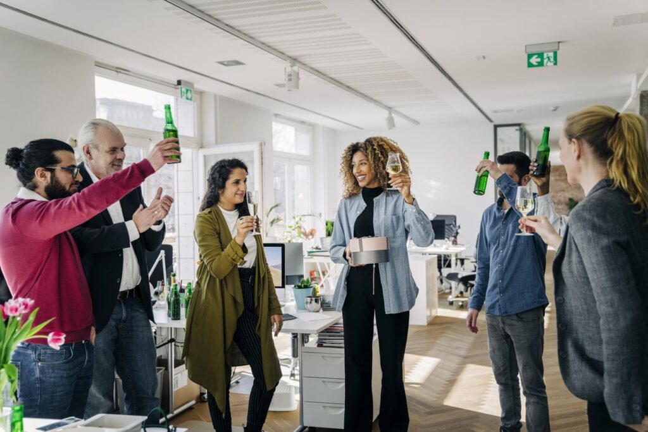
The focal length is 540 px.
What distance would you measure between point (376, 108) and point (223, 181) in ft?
21.2

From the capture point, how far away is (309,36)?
16.0ft

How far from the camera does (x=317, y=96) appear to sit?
7691 mm

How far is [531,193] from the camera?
2176 millimetres

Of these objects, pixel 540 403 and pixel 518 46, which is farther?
pixel 518 46

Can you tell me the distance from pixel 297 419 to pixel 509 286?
5.82ft

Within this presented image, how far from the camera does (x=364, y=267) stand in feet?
8.84

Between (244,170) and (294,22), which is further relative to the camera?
(294,22)

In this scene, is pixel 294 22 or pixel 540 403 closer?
pixel 540 403

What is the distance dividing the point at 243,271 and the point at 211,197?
41 centimetres

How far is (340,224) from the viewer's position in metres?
2.89

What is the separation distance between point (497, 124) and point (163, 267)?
345 inches

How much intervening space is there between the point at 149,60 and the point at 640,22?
4.62 m

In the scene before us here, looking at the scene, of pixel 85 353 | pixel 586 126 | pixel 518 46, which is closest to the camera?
pixel 586 126

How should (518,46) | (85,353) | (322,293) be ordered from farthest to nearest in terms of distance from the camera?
(518,46), (322,293), (85,353)

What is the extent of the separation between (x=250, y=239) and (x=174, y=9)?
2318 mm

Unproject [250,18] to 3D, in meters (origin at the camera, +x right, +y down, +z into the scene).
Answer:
(-0.60, -1.61, 4.38)

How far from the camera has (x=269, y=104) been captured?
8.27m

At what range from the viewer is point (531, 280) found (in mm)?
2510

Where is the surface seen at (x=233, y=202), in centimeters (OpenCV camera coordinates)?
(-46, -7, 273)

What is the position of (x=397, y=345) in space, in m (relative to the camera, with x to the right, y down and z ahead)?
(0.37, 0.65, 2.69)

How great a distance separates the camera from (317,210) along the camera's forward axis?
11.6m

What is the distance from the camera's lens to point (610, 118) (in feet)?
4.80
